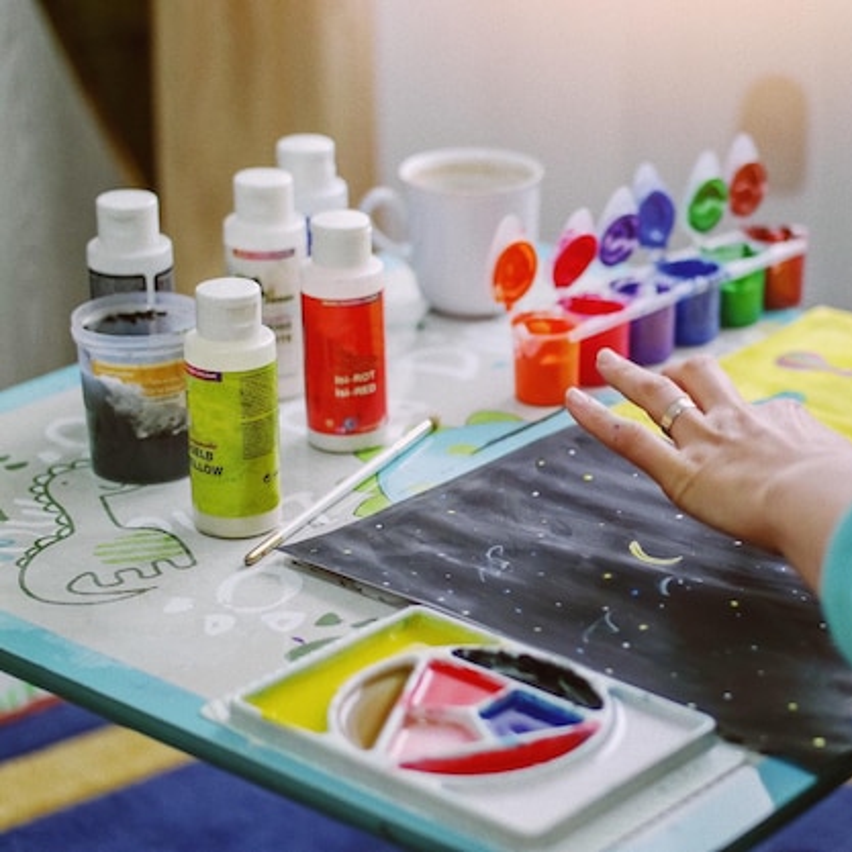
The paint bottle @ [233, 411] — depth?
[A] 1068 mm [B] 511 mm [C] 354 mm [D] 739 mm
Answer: [A] 1068 mm
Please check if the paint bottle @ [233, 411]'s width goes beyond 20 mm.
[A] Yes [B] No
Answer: [A] Yes
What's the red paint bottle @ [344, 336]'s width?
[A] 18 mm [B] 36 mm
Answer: [B] 36 mm
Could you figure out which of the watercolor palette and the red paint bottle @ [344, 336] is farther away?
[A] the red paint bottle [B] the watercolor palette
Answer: [A] the red paint bottle
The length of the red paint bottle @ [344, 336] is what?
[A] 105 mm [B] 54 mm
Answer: [A] 105 mm
